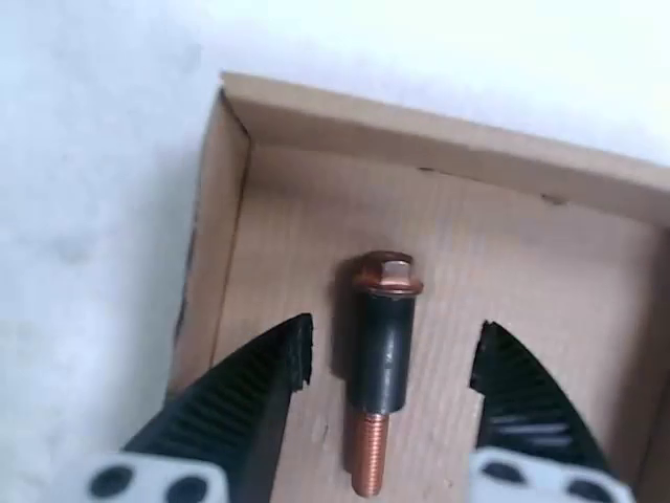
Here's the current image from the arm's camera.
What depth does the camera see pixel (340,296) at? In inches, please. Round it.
6 in.
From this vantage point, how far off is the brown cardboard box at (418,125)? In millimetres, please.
94 mm.
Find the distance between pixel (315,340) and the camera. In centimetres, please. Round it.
15 cm.
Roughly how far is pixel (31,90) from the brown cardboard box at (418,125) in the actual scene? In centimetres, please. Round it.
11 cm.
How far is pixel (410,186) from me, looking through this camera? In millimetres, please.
140 mm.
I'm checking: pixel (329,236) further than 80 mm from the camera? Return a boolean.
True
